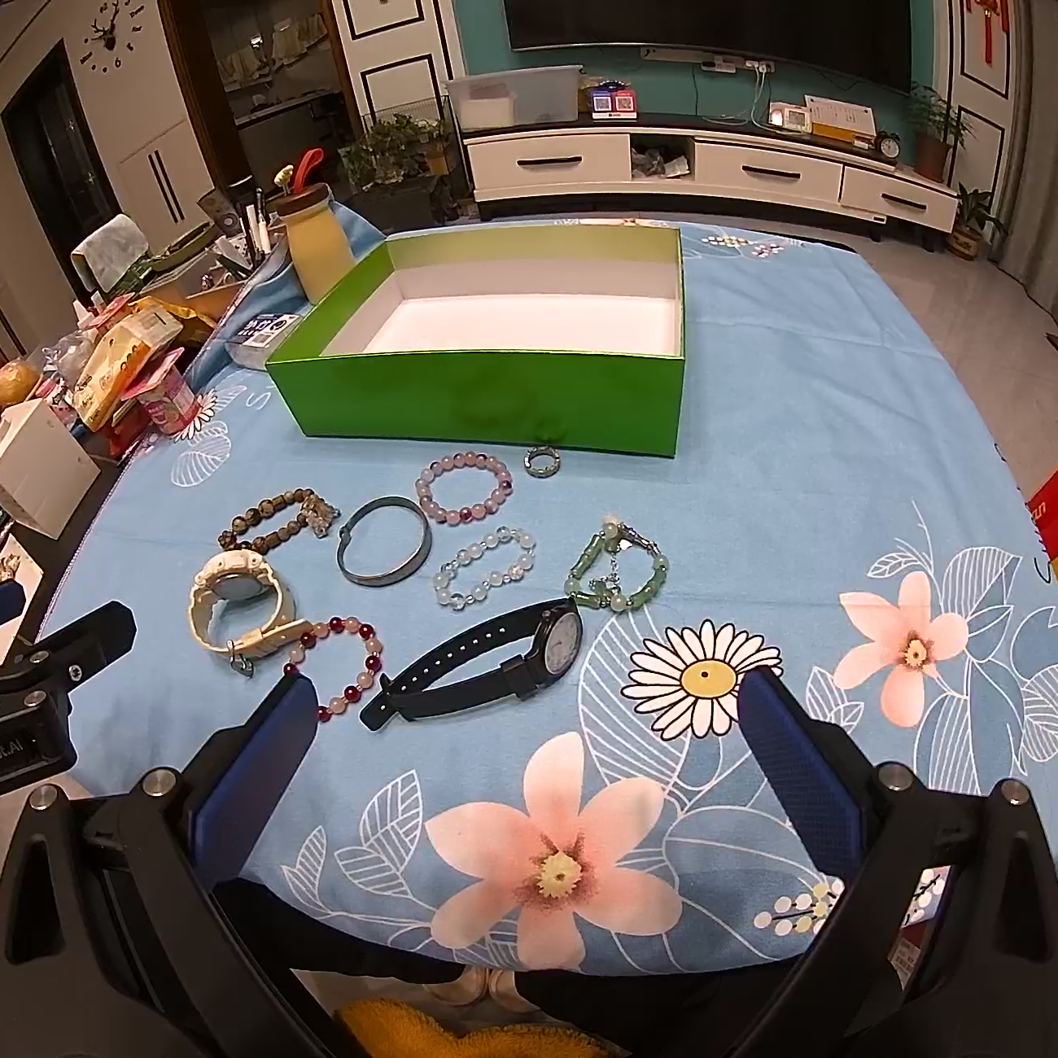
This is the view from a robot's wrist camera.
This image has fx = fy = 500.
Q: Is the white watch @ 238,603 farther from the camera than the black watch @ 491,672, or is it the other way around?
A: The white watch.
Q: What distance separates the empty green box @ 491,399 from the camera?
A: 292 millimeters.
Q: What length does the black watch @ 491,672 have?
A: 104 millimeters.
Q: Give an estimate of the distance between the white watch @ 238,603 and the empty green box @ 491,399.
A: 204 millimeters.
